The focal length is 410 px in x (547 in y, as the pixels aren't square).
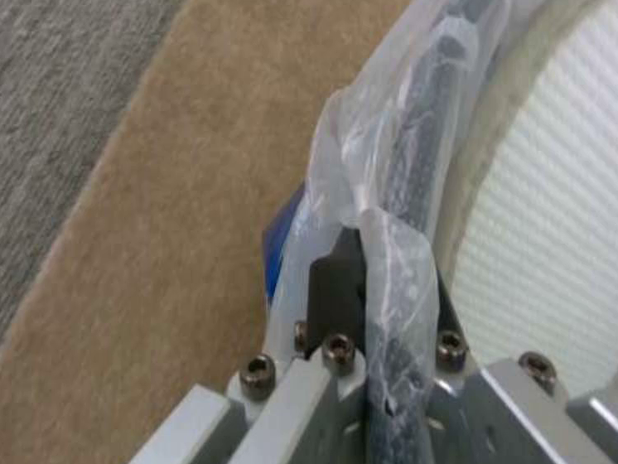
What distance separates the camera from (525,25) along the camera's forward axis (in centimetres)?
13.4

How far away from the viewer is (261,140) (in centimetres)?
45.0

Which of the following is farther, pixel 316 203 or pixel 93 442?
pixel 93 442

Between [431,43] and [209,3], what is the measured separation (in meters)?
0.417

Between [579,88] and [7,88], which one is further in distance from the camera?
[7,88]

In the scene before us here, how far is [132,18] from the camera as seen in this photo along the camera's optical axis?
0.450 metres

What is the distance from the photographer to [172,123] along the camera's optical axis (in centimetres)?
42.7

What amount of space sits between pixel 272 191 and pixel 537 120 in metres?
0.318

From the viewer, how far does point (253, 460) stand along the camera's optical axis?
6.7cm

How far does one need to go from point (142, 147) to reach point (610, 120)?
1.262 feet

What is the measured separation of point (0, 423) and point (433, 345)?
1.187ft

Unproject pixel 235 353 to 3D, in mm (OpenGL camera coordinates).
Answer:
(-69, -86, -384)

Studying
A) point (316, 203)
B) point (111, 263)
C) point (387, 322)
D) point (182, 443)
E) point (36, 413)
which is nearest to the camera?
point (182, 443)

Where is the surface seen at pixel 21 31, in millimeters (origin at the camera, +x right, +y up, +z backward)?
(-286, 150, -417)

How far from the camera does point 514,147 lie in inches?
5.72

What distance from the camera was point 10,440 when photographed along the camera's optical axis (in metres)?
0.316

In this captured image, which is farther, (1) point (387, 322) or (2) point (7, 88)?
(2) point (7, 88)

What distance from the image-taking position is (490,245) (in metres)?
0.154

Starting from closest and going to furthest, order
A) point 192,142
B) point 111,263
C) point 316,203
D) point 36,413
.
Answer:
point 316,203, point 36,413, point 111,263, point 192,142

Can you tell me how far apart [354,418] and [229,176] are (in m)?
0.358

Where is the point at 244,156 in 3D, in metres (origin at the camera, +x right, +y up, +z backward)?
(-0.068, 0.061, -0.439)

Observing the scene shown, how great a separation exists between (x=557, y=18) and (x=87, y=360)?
14.64 inches

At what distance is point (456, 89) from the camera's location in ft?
0.389
